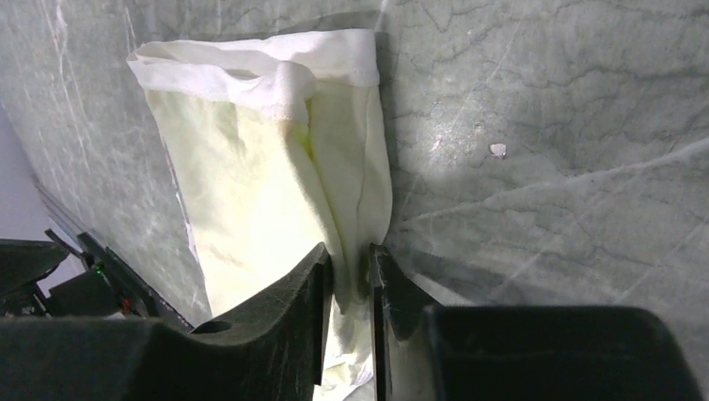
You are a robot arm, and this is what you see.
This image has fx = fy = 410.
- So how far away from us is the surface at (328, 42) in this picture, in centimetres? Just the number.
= 12.2
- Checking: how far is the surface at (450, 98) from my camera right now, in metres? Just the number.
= 0.111
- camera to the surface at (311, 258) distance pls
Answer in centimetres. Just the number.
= 13.2
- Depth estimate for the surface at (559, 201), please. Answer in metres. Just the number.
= 0.102
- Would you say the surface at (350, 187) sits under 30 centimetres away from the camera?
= Yes.
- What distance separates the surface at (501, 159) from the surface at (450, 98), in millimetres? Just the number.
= 22
